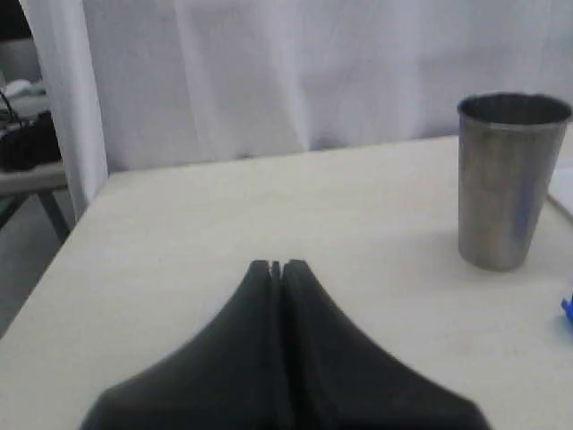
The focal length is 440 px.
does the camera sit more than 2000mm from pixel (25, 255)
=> no
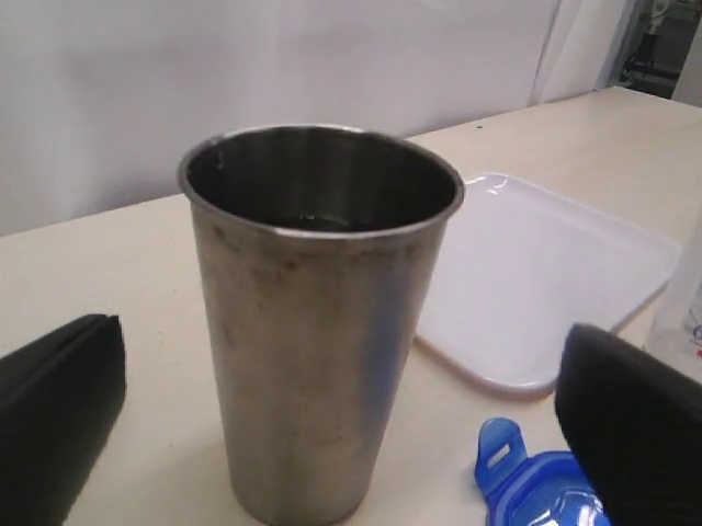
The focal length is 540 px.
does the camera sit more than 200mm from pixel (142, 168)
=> yes
